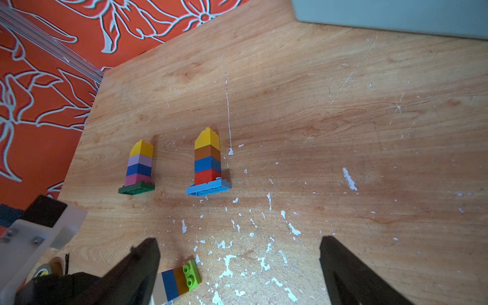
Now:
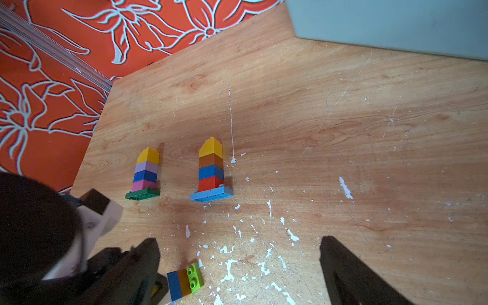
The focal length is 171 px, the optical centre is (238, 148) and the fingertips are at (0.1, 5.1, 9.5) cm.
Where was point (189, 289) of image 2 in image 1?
[186, 288]
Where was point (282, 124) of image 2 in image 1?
[282, 113]
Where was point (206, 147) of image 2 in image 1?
[202, 139]
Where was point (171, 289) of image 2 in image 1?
[166, 288]
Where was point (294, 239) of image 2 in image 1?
[295, 233]
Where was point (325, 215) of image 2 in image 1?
[328, 207]
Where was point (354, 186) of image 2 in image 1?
[358, 177]
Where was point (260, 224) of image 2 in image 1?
[259, 218]
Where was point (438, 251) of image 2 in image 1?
[447, 244]
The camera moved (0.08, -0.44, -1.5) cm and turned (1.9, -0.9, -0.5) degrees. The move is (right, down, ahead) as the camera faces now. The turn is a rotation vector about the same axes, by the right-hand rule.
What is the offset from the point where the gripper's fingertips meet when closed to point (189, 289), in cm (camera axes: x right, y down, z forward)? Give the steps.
Same point in image 1: (186, 288)
Lens distortion: small
With the camera's turn undone = (186, 288) rotated by (-1.9, 0.9, 0.5) degrees = (186, 297)
Parallax in y = 297 - 289 = 8 px, too small to triangulate
Depth by eye: about 24.8 cm
Right of the camera: about -7.2 cm
Down from the camera: about 19.1 cm
From the fingertips = (right, down, depth) - fingertips = (-7.2, 19.1, 24.8) - (0.1, 5.1, 9.5) = (-7.3, 14.0, 15.3) cm
Would the fingertips close on that exact spot? no
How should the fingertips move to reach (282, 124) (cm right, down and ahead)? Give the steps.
Same point in image 1: (282, 113)
Lens distortion: small
With the camera's turn undone = (282, 113) rotated by (-1.9, 0.9, 0.5) degrees = (285, 119)
Parallax in y = 119 - 124 = -5 px, too small to triangulate
Depth by eye: about 29.9 cm
Right of the camera: about 7.7 cm
Down from the camera: about -4.0 cm
From the fingertips = (right, down, depth) - fingertips = (7.7, -4.0, 29.9) - (0.1, 5.1, 9.5) = (7.6, -9.1, 20.4) cm
Would the fingertips close on that exact spot? no
